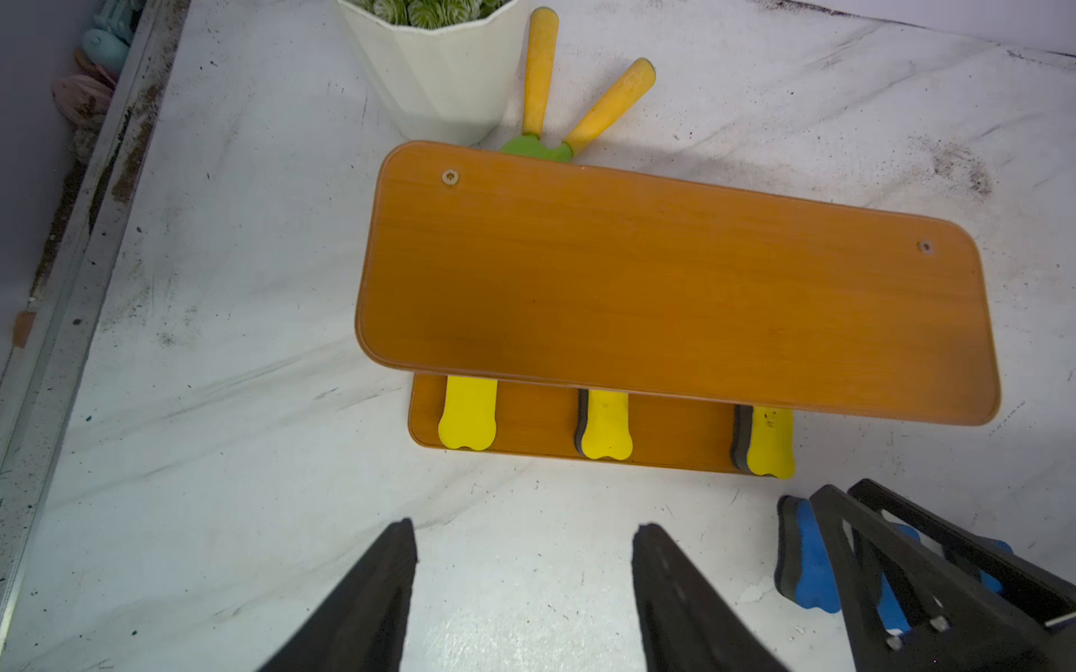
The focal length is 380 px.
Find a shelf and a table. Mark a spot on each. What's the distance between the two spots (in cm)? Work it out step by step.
Shelf: at (670, 279), depth ≈ 17.1 cm
Table: at (233, 349), depth ≈ 28.1 cm
Offset in the image plane ≈ 28.6 cm
Depth offset = 28.1 − 17.1 = 11.0 cm
Distance = √(offset in the image plane² + depth offset²) = √(28.6² + 11.0²) = 30.6 cm
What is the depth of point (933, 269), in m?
0.187
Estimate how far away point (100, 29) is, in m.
0.335
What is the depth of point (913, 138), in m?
0.391
